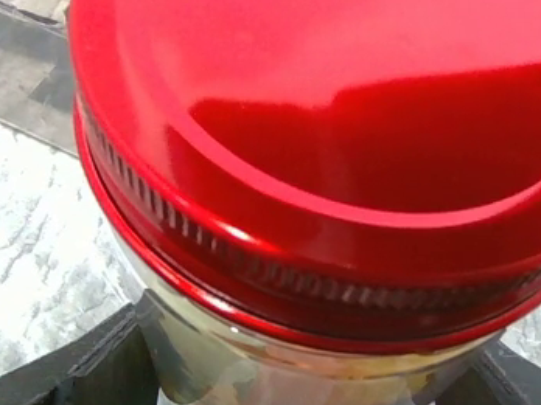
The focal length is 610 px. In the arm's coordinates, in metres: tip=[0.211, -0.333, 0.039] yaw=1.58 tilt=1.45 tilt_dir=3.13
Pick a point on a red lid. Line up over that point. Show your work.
Red lid: at (364, 114)
Spot straight below the gripper: (304, 315)
Error right in the picture ≈ -0.003 m
Error up in the picture ≈ -0.022 m, after correcting for the viewing angle (in raw pixels, the point is above the landing spot)
Picture right, in the arm's axes = (cos(yaw), sin(yaw)) = (cos(1.58), sin(1.58)) = (-0.009, 1.000)
Picture up, in the arm's axes = (-sin(yaw), cos(yaw)) = (-1.000, -0.009)
Move = error right * picture right + error up * picture up = -0.003 * (-0.009, 1.000) + (-0.022) * (-1.000, -0.009) = (0.022, -0.003) m
New position = tip + move = (0.211, -0.333) + (0.022, -0.003) = (0.233, -0.336) m
Distance to move = sqrt(0.022^2 + (-0.003)^2) = 0.022 m
Already lined up (within 0.02 m)? 0.022 >= 0.02, so no
